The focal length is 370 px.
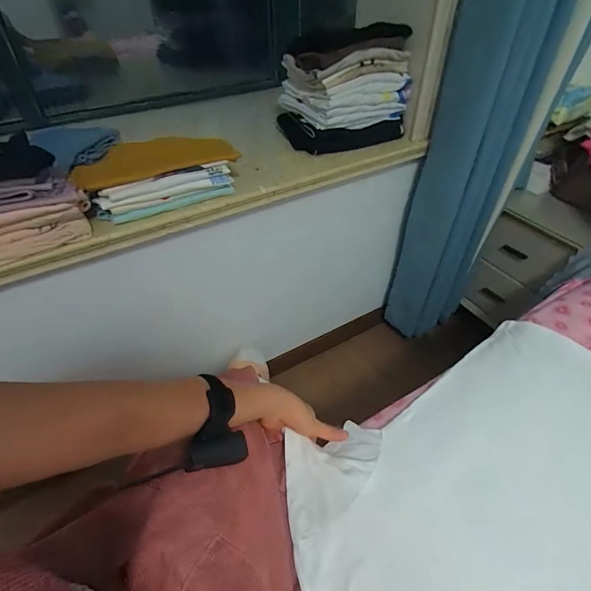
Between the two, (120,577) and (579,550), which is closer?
(120,577)

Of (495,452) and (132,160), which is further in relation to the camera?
(132,160)

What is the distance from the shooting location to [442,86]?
0.87 m

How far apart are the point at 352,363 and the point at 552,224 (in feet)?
2.47

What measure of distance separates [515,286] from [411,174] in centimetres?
49.0

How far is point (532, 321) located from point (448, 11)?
674mm

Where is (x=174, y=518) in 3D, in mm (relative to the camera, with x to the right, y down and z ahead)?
(-127, 235, 395)

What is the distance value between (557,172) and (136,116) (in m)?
1.27

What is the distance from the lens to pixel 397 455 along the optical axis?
1.836ft

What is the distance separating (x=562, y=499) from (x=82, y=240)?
0.84 metres

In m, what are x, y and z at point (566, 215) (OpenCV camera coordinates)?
(0.795, -0.236, 1.095)

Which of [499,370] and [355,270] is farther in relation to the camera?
[355,270]

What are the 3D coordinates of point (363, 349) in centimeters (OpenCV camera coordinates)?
(24.8, 19.5, 135.2)

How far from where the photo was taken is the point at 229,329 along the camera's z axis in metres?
1.17

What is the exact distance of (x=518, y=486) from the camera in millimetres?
523

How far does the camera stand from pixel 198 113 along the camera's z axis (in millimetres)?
1197

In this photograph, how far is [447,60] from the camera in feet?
2.75

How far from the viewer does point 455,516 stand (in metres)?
0.50

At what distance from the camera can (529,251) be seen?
1.10m

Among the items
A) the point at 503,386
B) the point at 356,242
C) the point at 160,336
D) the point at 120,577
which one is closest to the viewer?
the point at 120,577

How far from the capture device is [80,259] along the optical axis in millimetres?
665

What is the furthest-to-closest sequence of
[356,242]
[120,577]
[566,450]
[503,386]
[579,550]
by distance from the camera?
[356,242], [503,386], [566,450], [579,550], [120,577]

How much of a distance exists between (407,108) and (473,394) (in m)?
0.71
